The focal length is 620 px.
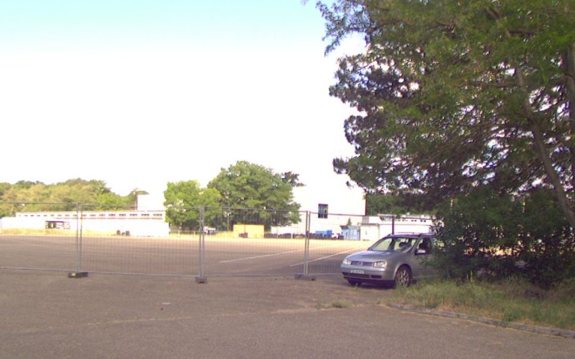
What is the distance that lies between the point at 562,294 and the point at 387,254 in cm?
484

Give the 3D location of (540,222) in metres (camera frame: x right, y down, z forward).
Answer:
(5.17, 0.87, 13.06)

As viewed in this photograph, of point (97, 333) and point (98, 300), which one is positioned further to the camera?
point (98, 300)

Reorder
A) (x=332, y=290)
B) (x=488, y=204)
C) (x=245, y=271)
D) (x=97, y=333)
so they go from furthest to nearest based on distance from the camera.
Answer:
(x=245, y=271) → (x=332, y=290) → (x=488, y=204) → (x=97, y=333)

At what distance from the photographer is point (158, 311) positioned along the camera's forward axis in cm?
1051

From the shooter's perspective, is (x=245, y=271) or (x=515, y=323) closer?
(x=515, y=323)

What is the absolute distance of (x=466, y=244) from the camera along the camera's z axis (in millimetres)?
14099

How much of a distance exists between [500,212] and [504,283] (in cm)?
152

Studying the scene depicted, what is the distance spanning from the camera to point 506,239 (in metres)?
12.8

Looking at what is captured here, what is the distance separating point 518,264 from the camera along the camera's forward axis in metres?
14.5

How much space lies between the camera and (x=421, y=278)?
14700mm

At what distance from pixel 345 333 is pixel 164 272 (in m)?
11.1

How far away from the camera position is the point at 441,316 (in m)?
11.2

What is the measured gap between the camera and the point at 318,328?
916 centimetres

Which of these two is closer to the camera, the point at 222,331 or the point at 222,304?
the point at 222,331

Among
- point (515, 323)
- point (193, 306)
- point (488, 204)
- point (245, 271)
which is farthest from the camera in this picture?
point (245, 271)

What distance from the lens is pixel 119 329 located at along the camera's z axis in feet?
28.0

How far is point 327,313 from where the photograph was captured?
11345mm

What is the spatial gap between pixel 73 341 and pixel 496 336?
6022mm

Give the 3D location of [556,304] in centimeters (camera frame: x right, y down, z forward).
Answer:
(482, 218, 1132)

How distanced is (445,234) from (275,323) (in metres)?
6.50

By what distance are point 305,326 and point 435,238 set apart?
7341 mm

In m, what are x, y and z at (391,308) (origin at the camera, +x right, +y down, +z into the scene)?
(2.07, 2.48, 12.38)
